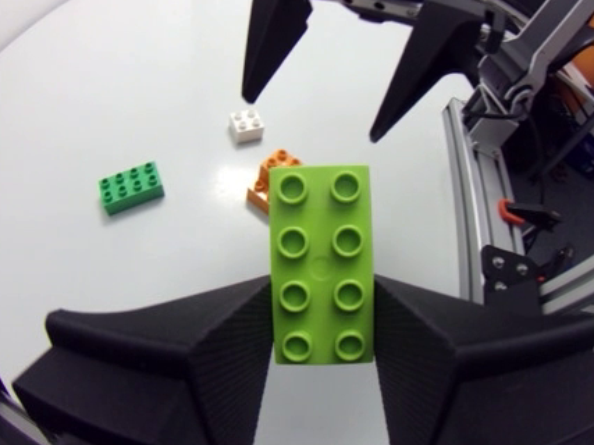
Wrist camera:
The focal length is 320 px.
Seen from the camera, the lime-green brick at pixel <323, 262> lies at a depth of 10 centimeters.
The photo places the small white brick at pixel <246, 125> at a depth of 33 centimeters.
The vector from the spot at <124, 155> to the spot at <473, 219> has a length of 40 centimeters.
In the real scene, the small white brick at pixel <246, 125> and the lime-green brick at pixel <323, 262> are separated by 27 centimeters, point to point.
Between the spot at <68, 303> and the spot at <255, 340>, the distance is 24 centimeters.
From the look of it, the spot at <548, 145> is 143 centimeters from the camera.
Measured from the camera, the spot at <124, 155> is 31 centimeters away.
